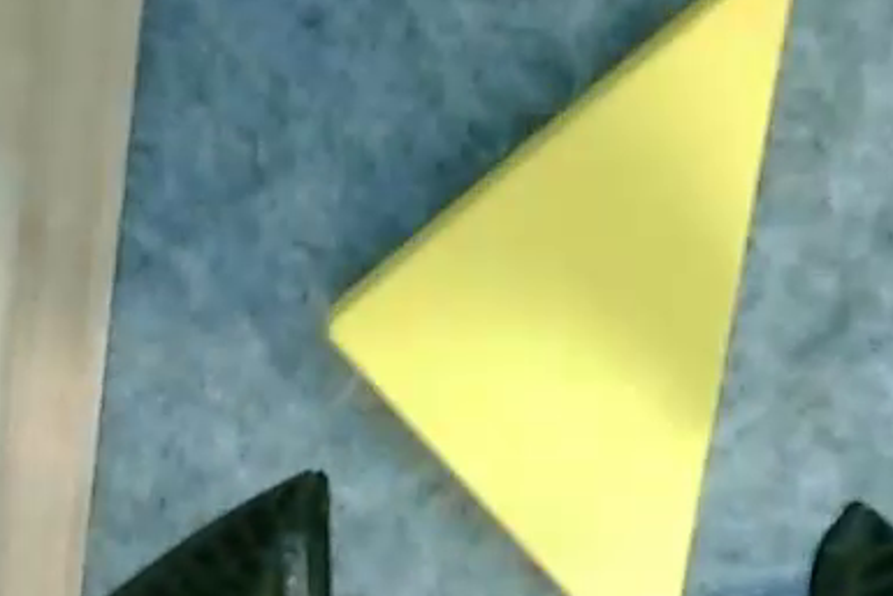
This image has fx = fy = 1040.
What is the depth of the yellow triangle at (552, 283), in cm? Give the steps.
Real size: about 4.2 cm
Edge pixels: (395, 254), (734, 317)
Apparent size = sqrt((734 - 395)^2 + (317 - 254)^2) = 345 px
Depth = focal length * real size / apparent size = 1040 * 4.2 / 345 = 12.7 cm
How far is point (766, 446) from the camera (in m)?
0.142
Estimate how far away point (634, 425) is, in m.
0.131
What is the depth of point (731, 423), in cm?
14.1
